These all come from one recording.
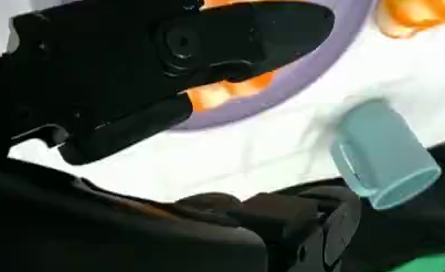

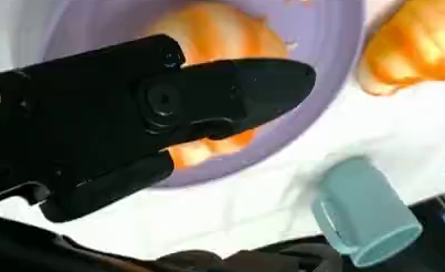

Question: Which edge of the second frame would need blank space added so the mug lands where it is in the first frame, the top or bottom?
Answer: Bottom.

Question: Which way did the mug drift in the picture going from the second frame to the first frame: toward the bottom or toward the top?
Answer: Toward the top.

